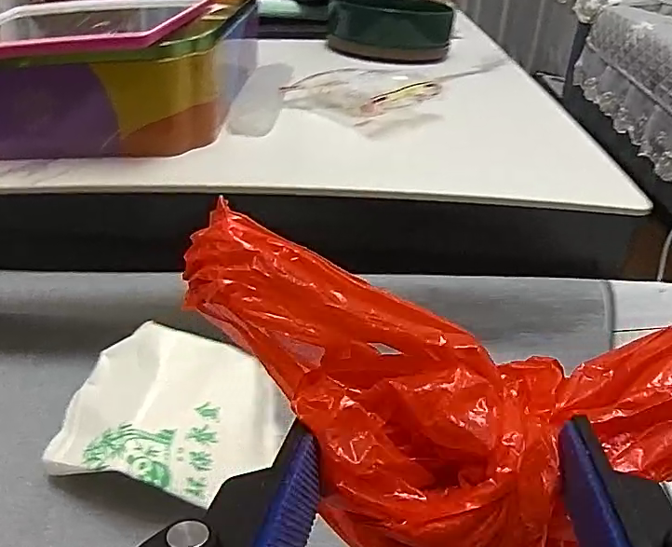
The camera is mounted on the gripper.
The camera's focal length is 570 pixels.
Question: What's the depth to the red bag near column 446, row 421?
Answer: 108 mm

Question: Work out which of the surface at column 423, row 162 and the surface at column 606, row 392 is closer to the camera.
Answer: The surface at column 606, row 392

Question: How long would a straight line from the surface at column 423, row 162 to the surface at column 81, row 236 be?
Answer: 231 mm

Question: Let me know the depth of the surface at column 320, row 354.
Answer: 118 mm

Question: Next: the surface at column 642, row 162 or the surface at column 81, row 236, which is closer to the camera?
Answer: The surface at column 81, row 236

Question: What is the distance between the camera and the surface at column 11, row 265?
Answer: 359 mm

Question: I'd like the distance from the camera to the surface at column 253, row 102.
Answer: 428 mm

